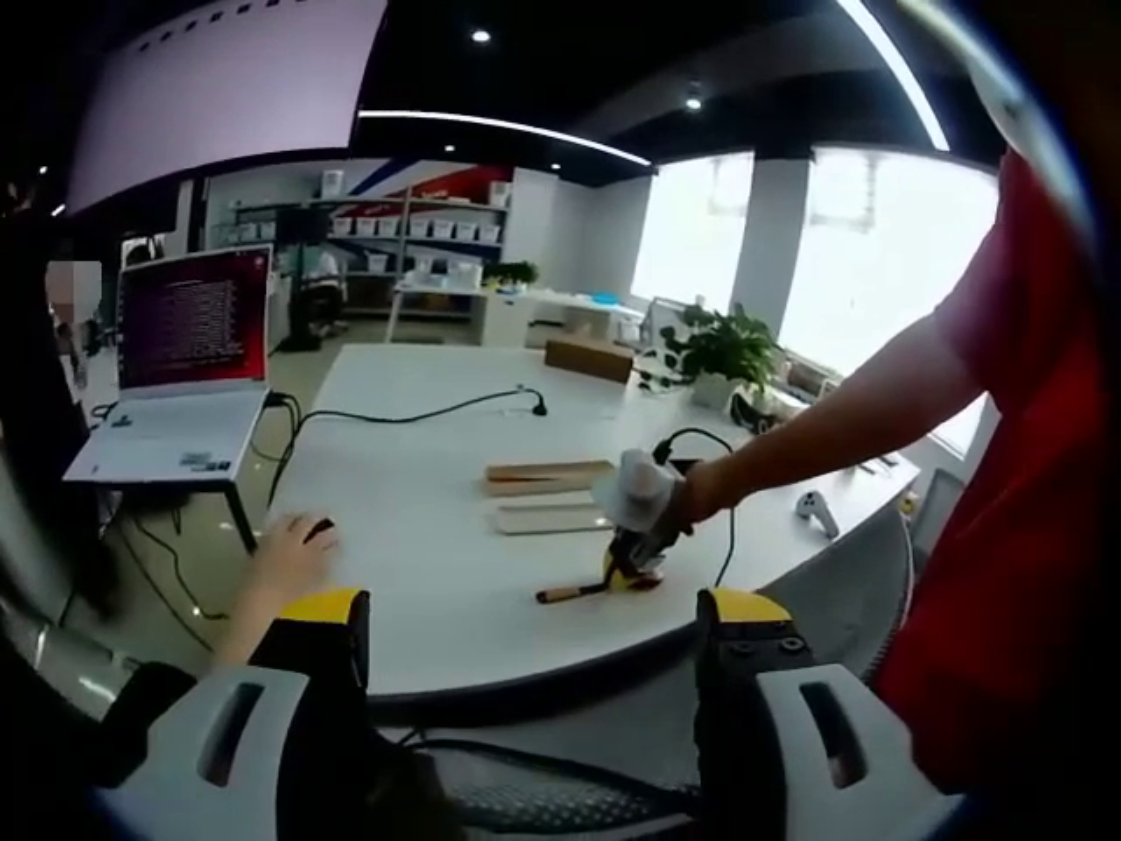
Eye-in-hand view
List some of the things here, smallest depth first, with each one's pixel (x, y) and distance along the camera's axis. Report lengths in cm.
open cardboard tray: [501, 480], 59.4 cm
white game controller: [811, 505], 61.9 cm
green potted plant: [717, 354], 110.3 cm
brown cardboard box: [578, 354], 124.6 cm
green potted plant: [517, 275], 364.8 cm
white storage bin: [331, 181], 444.8 cm
white storage bin: [384, 226], 500.6 cm
white storage bin: [500, 193], 526.0 cm

